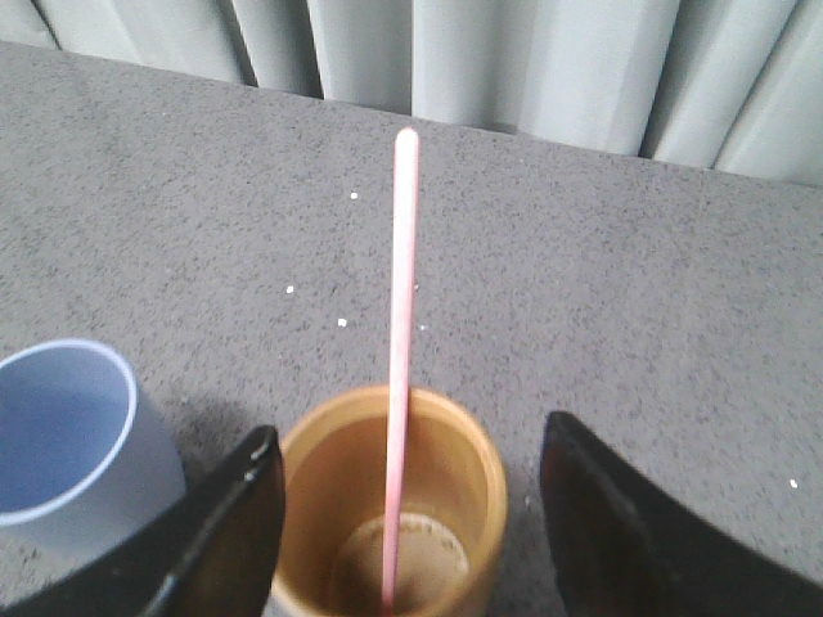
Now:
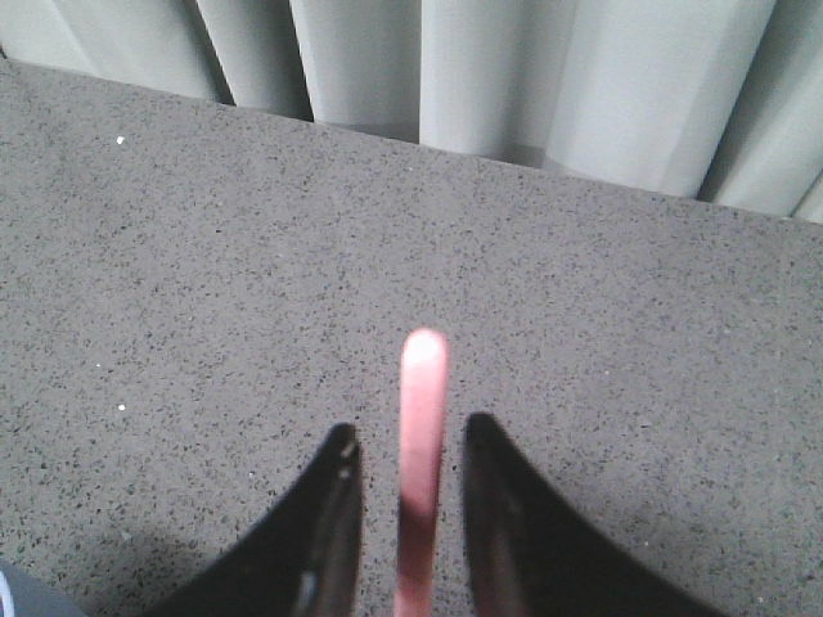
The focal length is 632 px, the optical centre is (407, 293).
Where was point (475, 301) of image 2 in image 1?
[455, 232]
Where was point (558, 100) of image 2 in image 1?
[525, 78]
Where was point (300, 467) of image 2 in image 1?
[319, 349]
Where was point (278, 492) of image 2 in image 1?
[301, 367]
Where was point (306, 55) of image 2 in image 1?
[319, 43]
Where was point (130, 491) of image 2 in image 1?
[186, 368]
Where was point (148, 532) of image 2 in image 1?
[201, 396]
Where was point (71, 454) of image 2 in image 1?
[138, 343]
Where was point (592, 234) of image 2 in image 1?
[550, 183]
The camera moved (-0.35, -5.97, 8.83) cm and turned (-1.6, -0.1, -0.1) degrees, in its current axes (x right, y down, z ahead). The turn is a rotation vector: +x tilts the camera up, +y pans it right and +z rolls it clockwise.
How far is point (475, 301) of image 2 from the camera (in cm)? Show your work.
Same point in image 1: (455, 232)
Lens distortion: small
Without the rotation = (455, 232) rotated by (1.6, 0.1, 0.1) degrees = (456, 214)
Disparity in y = 214 − 301 = -87 px
Pixels from centre = 214 − 293 = -79 px
Depth = (focal length × move down − pixels from centre × move ahead) ÷ disparity = (632 × (-5.97) − (-79) × 8.83) ÷ (-87) = (-3773.04 − (-697.57)) ÷ (-87) = -3075.47 ÷ (-87) = 35.4 cm
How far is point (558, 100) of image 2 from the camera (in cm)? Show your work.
Same point in image 1: (525, 78)
Lens distortion: small
Without the rotation = (525, 78) rotated by (1.6, 0.1, 0.1) degrees = (528, 58)
Disparity in y = 58 − 100 = -42 px
Pixels from centre = 58 − 293 = -235 px
Depth = (focal length × move down − pixels from centre × move ahead) ÷ disparity = (632 × (-5.97) − (-235) × 8.83) ÷ (-42) = (-3773.04 − (-2075.05)) ÷ (-42) = -1697.99 ÷ (-42) = 40.4 cm
